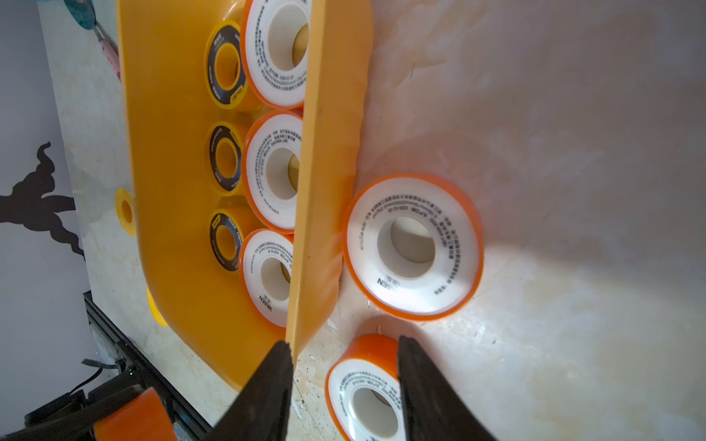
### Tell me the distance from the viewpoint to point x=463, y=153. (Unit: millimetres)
127 mm

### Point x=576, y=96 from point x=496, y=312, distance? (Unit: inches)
3.9 in

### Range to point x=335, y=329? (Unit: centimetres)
19.4 cm

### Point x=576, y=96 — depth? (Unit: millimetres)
102 mm

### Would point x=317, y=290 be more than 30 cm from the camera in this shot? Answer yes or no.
No

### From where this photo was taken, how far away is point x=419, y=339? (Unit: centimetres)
15.8 cm

